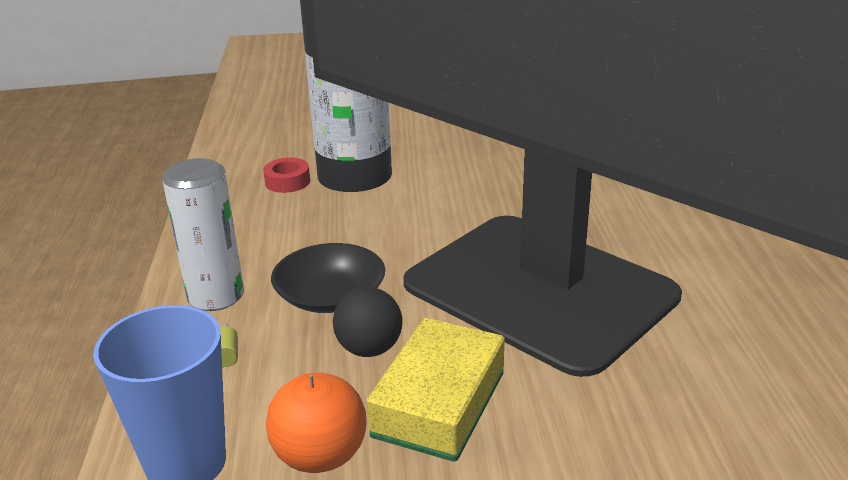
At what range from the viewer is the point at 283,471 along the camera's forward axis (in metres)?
0.63

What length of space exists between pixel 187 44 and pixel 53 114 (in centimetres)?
60.7

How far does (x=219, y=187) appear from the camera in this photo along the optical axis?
0.74 metres

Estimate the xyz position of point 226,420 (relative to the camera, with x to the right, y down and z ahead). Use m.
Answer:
(-0.153, 0.140, 0.676)

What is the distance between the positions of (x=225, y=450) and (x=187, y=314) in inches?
4.20

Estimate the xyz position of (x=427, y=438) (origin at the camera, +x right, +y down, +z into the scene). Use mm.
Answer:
(3, 144, 630)

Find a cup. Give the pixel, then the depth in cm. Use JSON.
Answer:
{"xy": [171, 404], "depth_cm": 56.1}

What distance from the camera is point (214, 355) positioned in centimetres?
57.3

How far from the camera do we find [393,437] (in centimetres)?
64.4

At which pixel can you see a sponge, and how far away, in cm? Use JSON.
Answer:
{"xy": [436, 389], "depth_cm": 64.3}

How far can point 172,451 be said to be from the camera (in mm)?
587

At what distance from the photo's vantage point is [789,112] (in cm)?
57.7

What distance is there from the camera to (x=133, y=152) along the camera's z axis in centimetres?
301.2

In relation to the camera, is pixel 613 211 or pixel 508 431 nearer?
pixel 508 431

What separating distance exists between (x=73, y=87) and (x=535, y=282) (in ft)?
10.56

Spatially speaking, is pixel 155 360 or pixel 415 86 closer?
pixel 155 360

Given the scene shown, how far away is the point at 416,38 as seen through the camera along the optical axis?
0.79 meters

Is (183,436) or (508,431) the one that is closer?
(183,436)

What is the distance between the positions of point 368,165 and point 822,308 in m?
0.49
